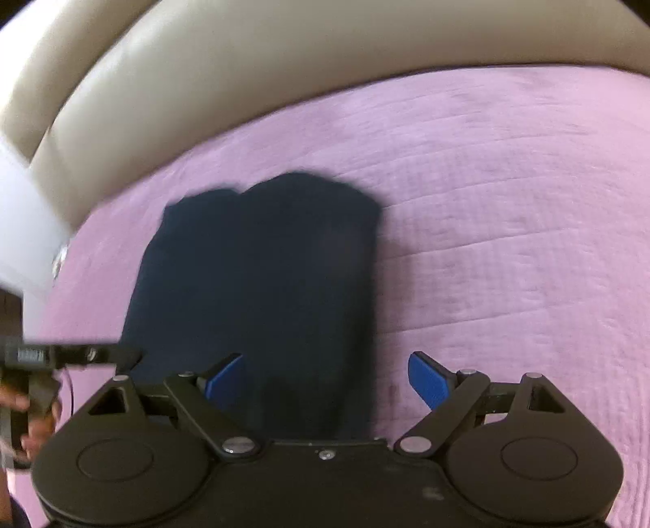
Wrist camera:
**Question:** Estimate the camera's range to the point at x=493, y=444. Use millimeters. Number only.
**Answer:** 50

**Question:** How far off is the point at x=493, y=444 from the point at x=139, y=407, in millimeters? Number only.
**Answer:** 85

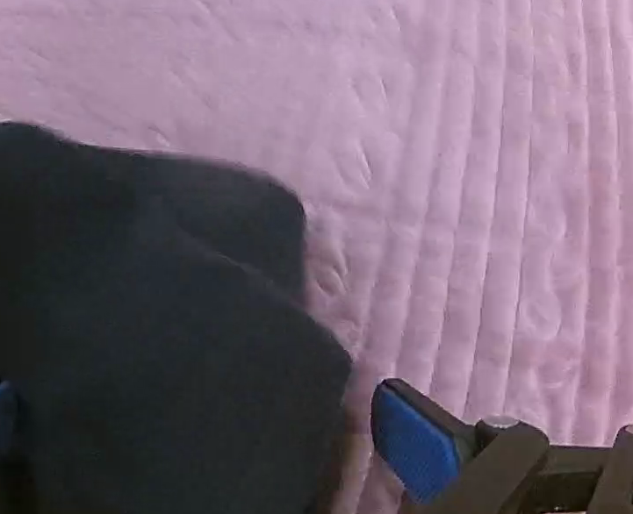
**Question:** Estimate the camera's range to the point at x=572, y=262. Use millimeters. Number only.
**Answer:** 185

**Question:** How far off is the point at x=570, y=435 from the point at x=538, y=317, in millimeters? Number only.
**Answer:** 35

